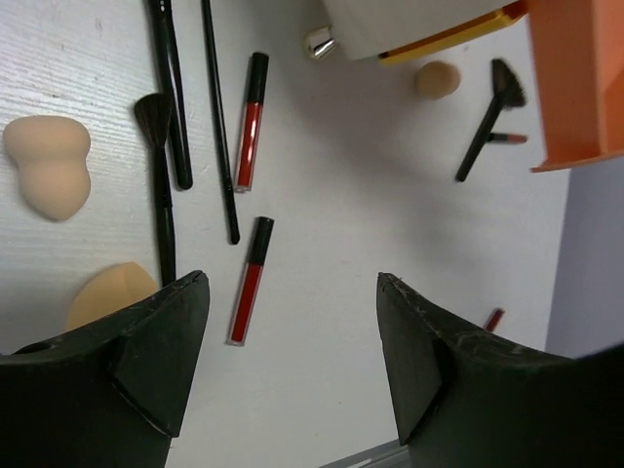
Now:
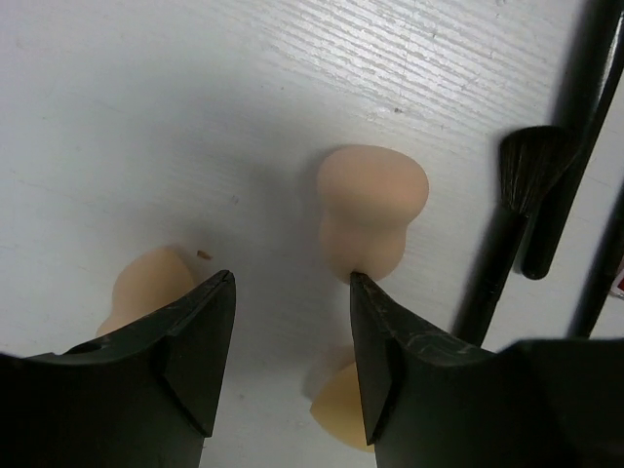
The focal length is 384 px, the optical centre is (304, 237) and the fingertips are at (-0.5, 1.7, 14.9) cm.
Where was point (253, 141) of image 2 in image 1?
out of view
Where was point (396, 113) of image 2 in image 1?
[54, 98]
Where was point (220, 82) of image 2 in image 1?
out of view
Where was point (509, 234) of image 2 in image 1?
[158, 162]
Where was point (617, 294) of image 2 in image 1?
[238, 190]
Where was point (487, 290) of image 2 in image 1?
[161, 201]
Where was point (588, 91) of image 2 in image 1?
[166, 71]
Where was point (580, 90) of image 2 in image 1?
[163, 72]
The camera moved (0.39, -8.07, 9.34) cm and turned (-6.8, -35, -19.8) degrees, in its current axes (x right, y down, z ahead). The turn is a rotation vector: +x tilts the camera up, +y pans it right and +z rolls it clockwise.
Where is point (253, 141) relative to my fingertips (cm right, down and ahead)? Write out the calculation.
Same point in image 1: out of view, so can't triangulate
Depth by eye ≈ 15.3 cm
Right of the camera = (x - centre x) × depth / focal length = (253 - 304) × 15.3 / 384 = -2.0 cm
Down from the camera = (y - centre y) × depth / focal length = (141 - 237) × 15.3 / 384 = -3.8 cm
From the fingertips = (right, down, depth) - fingertips = (-2.0, -3.8, 15.3) - (-0.5, 1.7, 14.9) = (-1.5, -5.5, 0.4) cm
Would closing now pinch that exact spot? no
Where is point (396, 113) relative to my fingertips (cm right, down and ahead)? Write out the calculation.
Same point in image 1: (54, 98)
Lens distortion: small
Corrected for the turn = (54, 98) rotated by (6.8, 35, 19.8) degrees = (369, 34)
Parallax in y = 34 - 113 = -79 px
Pixels from centre = 34 - 237 = -203 px
Depth = (focal length × move down - pixels from centre × move ahead) / parallax = (384 × (-8.07) - (-203) × 9.34) / (-79) = (-3098.88 - (-1896.02)) / (-79) = -1202.86 / (-79) = 15.2 cm
Right of the camera = (x - centre x) × depth / focal length = (396 - 304) × 15.2 / 384 = 3.6 cm
Down from the camera = (y - centre y) × depth / focal length = (113 - 237) × 15.2 / 384 = -4.9 cm
From the fingertips = (right, down, depth) - fingertips = (3.6, -4.9, 15.2) - (-0.5, 1.7, 14.9) = (4.1, -6.6, 0.3) cm
Would closing now pinch that exact spot? no
